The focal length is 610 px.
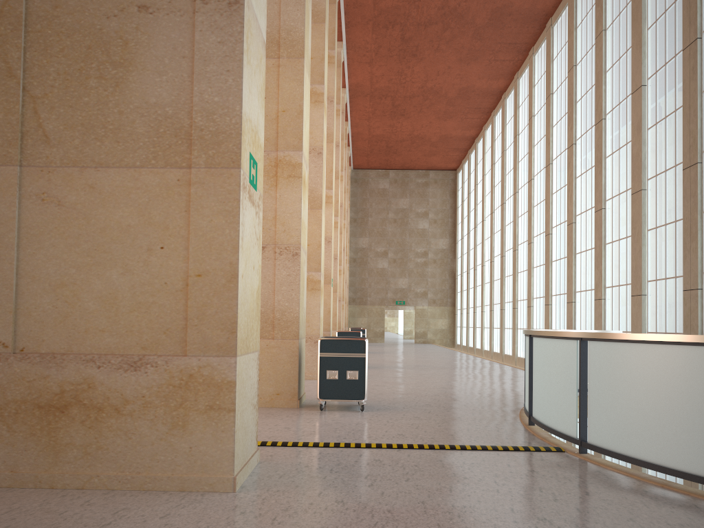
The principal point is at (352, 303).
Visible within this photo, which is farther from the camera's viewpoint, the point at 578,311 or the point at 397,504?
the point at 578,311

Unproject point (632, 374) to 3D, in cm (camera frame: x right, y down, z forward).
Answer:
(355, 89, 770)

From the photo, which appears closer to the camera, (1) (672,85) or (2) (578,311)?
(1) (672,85)

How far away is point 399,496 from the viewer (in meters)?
6.51

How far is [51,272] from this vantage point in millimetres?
6709

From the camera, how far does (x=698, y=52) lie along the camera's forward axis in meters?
16.9

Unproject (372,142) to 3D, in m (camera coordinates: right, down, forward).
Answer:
(1.79, -13.76, 51.93)

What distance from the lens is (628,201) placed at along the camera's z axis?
21526mm

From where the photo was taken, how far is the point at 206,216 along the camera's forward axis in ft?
21.9

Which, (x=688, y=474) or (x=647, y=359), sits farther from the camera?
(x=647, y=359)

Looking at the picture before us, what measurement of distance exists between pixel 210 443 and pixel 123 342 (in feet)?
4.83

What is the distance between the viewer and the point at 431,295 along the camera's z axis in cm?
6051

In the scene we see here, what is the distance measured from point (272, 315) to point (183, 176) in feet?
22.2

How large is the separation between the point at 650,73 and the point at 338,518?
783 inches

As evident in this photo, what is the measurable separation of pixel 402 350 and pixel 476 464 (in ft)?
114

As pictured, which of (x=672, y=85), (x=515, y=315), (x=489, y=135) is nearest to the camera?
(x=672, y=85)

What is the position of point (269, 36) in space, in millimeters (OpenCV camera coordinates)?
(-1820, -5916, 13474)

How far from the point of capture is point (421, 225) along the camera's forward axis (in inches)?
2392

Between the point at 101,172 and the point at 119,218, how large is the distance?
0.55 meters

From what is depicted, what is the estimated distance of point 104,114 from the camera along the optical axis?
676cm

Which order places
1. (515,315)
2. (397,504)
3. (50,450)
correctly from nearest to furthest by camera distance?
(397,504), (50,450), (515,315)

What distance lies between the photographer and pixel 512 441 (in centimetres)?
974

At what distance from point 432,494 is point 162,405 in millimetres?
3077
